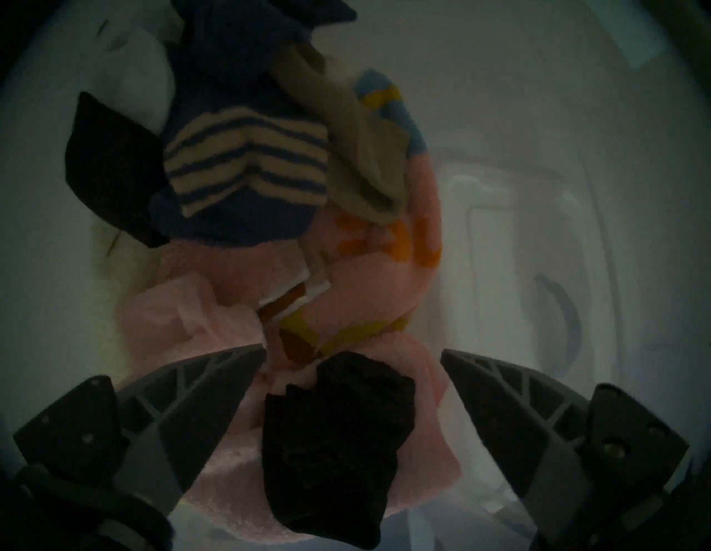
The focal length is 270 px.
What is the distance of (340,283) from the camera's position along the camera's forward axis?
18.3 centimetres

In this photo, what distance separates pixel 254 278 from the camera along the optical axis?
16.4 centimetres

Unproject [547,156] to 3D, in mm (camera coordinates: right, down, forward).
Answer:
(314, -191, 394)

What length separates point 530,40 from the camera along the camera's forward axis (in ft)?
1.138

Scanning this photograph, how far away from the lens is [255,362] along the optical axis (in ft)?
0.335

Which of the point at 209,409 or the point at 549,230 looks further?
the point at 549,230

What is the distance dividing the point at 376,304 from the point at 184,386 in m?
0.133

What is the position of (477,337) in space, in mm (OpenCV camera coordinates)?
(133, 67, 281)

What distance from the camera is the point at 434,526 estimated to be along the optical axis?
23.4 cm

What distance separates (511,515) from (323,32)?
0.655 meters

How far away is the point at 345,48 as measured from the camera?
316 mm

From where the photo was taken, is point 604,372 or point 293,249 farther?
point 604,372

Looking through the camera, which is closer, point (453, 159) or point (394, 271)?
point (394, 271)

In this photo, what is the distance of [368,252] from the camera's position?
0.608ft

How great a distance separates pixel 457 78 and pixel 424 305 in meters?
0.347

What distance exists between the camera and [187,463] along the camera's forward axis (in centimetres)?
6.4

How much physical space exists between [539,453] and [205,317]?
155 mm
